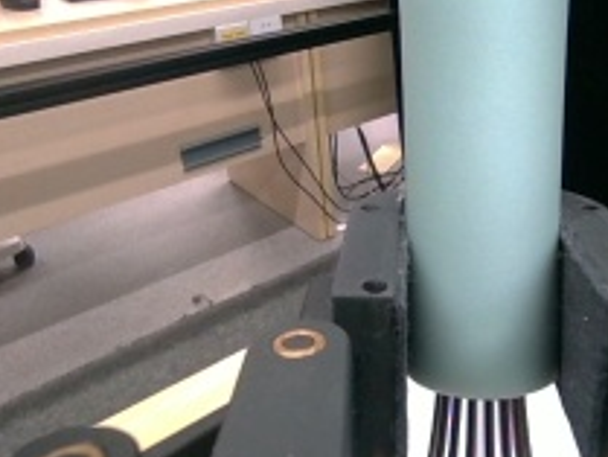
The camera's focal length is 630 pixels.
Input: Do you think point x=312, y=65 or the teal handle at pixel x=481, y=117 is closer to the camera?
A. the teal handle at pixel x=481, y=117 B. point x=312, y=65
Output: A.
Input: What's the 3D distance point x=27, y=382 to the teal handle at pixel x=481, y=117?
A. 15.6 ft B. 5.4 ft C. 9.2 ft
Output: B.
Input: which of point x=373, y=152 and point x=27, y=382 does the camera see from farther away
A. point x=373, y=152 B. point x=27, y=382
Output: A.
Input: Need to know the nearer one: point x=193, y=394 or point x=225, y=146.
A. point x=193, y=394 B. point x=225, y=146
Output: A.
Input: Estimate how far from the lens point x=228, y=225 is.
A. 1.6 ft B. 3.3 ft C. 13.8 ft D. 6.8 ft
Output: D.
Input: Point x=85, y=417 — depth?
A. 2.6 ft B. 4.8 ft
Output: B.
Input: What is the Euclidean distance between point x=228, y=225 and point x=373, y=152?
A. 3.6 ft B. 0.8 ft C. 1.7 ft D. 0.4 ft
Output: C.
